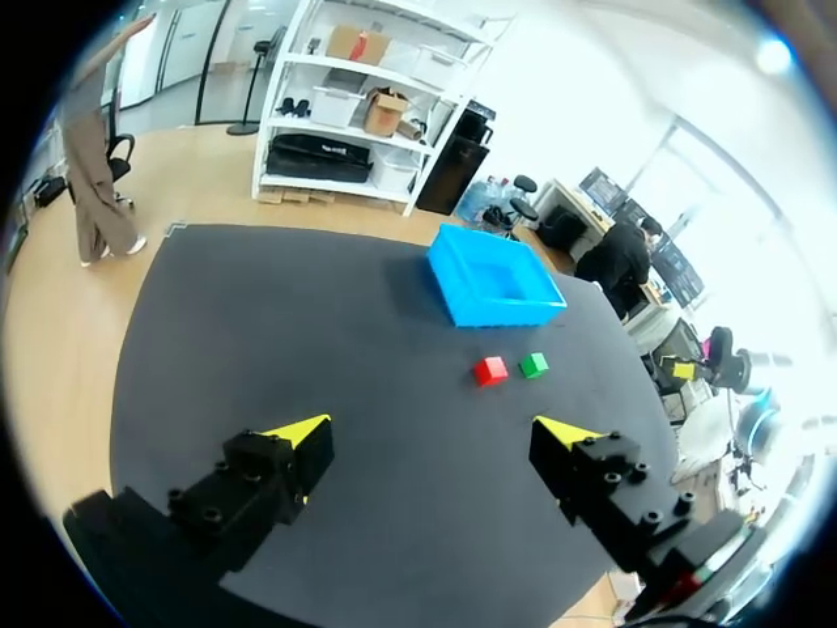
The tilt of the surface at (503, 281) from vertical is 88°.
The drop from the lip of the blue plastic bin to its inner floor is 7 cm.
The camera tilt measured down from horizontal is 44°.
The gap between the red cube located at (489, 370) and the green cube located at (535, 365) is 6 cm.
